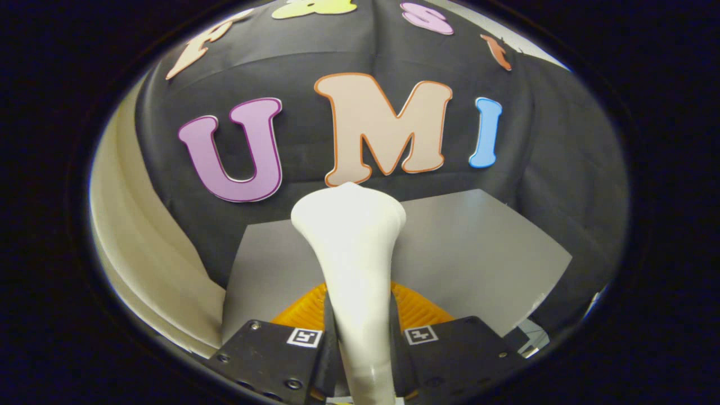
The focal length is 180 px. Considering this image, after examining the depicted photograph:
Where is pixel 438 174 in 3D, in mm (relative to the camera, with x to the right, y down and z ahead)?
(200, -103, 460)

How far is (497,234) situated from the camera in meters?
0.290

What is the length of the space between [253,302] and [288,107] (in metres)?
0.389

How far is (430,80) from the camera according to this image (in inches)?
11.77

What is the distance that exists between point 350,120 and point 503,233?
0.414 m

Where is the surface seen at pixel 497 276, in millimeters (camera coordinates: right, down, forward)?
(203, 122, 201)

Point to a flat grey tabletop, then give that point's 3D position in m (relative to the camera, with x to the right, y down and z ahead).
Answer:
(478, 248), at (0.199, 0.083, 0.265)

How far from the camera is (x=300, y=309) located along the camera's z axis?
92 mm

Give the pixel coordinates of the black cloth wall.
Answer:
(551, 169)

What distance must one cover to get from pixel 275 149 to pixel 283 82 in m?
0.166

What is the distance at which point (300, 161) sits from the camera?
353mm

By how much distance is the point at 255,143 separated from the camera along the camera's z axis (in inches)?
11.88

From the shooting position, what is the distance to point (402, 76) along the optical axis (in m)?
0.288

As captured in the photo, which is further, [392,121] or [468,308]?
[392,121]

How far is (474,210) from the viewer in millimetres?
373

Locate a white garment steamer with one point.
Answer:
(348, 237)

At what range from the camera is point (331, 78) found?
0.262 meters

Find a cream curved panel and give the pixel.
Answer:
[141, 241]

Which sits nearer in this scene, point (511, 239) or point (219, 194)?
point (511, 239)

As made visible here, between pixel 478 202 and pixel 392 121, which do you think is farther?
pixel 478 202
